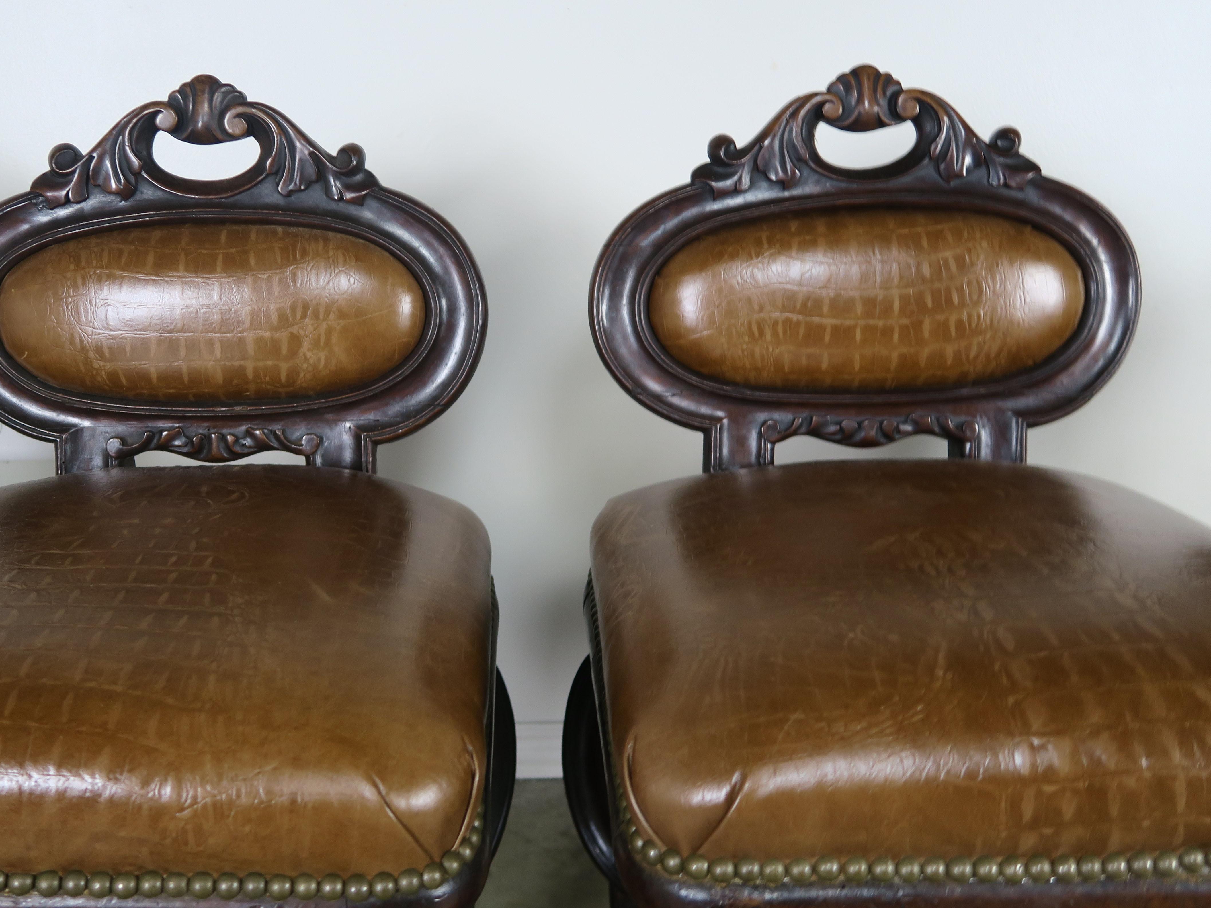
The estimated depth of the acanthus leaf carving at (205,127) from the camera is 105.5 cm.
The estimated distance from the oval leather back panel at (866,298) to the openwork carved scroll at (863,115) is 13.1 cm.
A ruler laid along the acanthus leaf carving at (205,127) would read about 22.5 cm.
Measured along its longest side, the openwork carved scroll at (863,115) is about 22.3 cm.
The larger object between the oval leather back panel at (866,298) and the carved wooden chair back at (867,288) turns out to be the carved wooden chair back.
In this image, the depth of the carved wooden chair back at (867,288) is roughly 105.2 cm.
